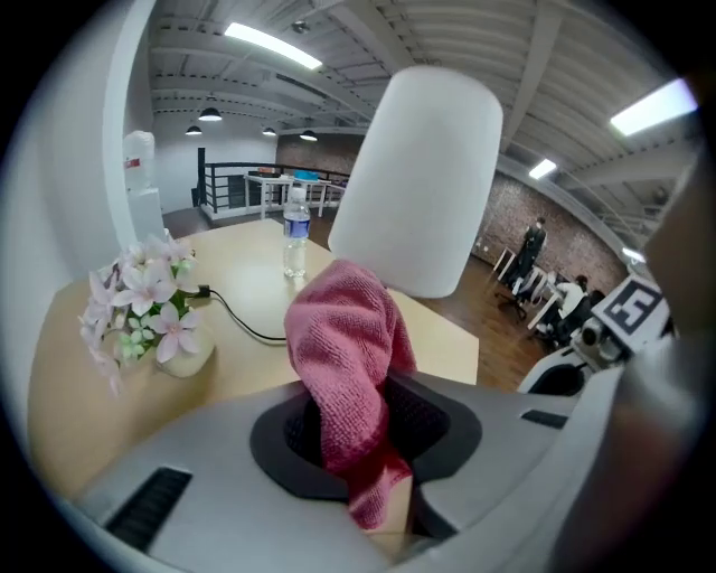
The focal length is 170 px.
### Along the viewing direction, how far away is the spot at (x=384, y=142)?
10.4 centimetres

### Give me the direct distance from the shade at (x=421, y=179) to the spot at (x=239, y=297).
41.4 centimetres

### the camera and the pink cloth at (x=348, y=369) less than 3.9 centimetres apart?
No

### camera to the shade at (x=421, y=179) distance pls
10.4 centimetres

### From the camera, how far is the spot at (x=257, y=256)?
49.0 centimetres

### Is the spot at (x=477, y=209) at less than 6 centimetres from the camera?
No

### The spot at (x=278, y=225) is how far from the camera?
73.2 centimetres

